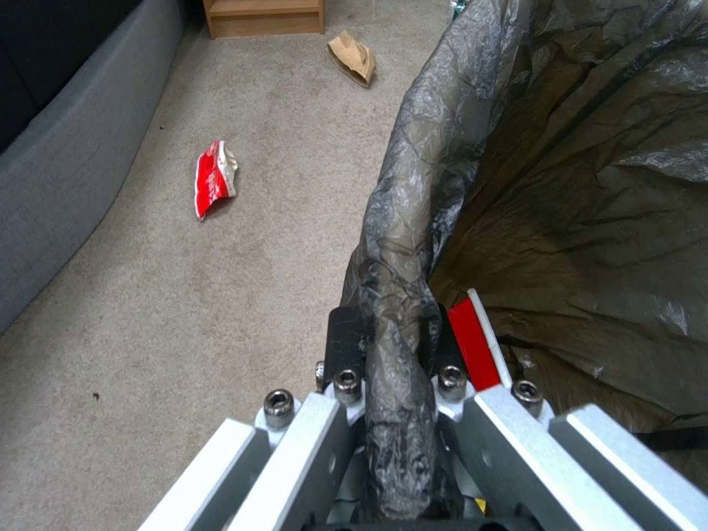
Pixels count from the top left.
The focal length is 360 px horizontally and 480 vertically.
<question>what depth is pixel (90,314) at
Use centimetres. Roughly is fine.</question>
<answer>64 centimetres</answer>
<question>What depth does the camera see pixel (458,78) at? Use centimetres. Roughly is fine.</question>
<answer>15 centimetres</answer>
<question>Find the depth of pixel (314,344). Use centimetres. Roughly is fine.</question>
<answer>61 centimetres</answer>
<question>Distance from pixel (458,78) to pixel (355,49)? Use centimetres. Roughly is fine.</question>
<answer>101 centimetres</answer>
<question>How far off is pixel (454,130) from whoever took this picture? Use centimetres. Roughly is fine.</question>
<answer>15 centimetres</answer>
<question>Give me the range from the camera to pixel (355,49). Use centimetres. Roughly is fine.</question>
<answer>106 centimetres</answer>
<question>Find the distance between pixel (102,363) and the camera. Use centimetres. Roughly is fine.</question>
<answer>59 centimetres</answer>
